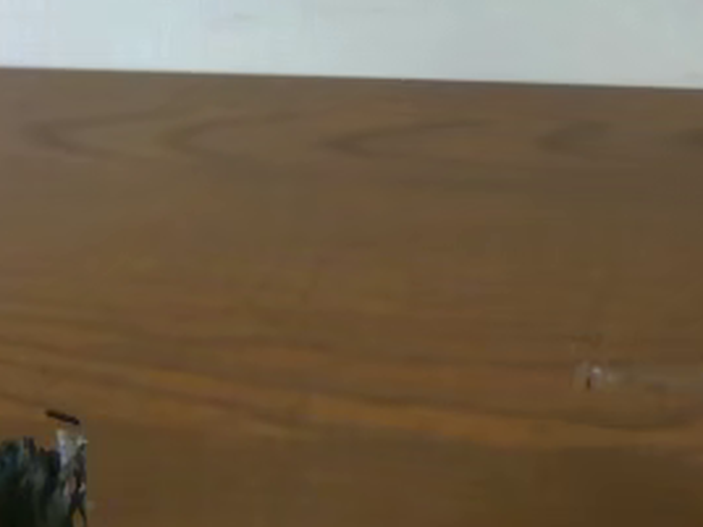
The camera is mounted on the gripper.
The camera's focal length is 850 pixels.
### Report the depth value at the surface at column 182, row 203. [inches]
around 19.4in

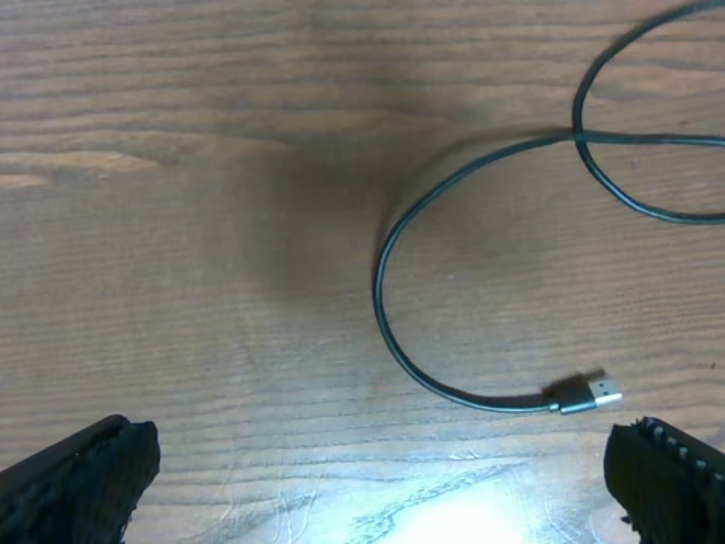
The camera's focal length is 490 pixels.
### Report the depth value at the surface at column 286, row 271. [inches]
around 10.3in

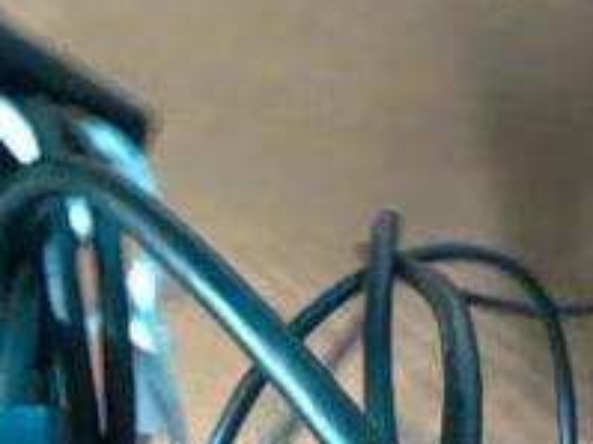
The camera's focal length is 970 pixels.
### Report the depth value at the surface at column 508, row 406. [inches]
around 12.8in

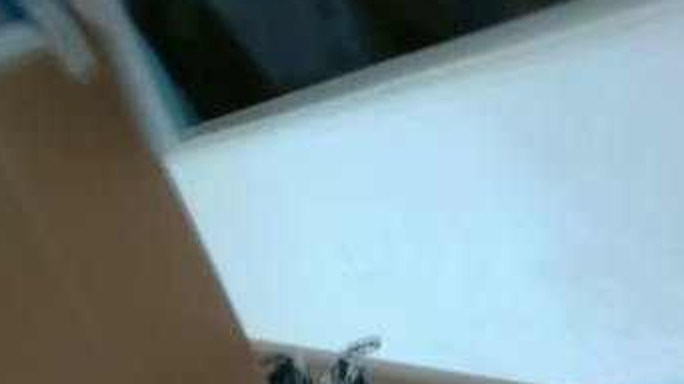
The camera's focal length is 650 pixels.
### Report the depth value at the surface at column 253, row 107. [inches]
around 38.6in

